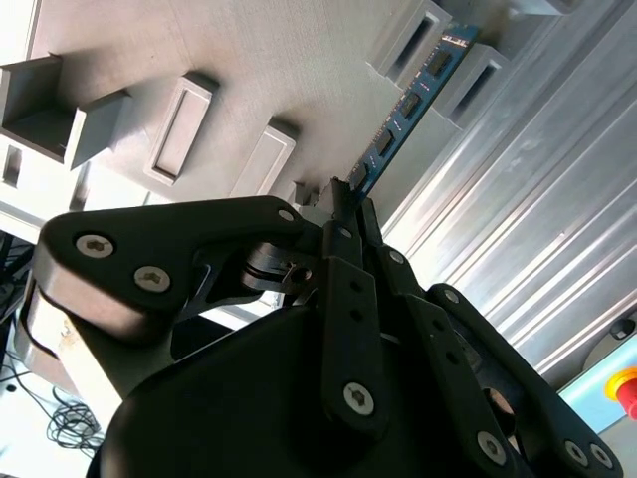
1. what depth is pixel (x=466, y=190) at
~23.6 cm
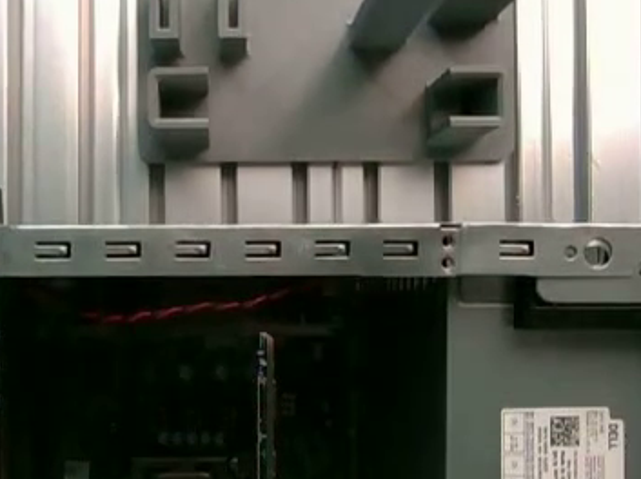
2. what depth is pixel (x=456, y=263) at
~23.8 cm
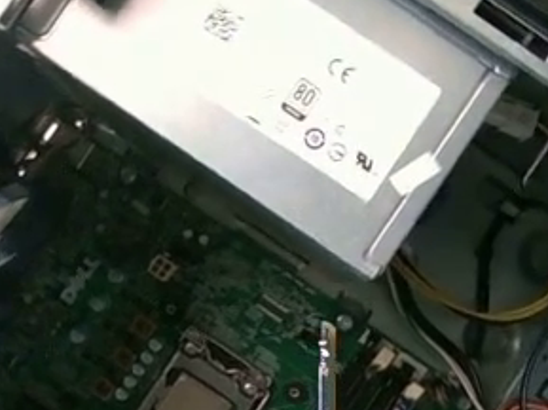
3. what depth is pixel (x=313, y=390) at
~36.9 cm
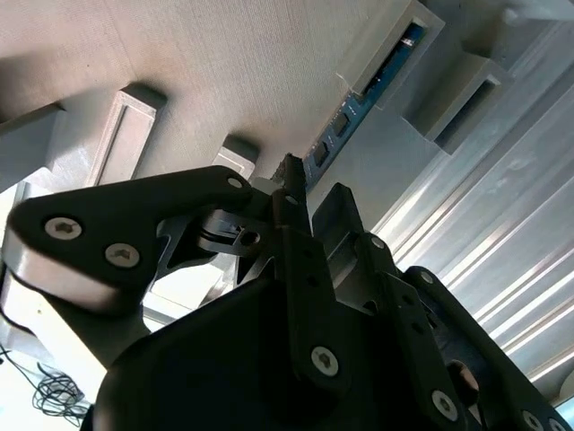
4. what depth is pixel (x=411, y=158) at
~17.2 cm
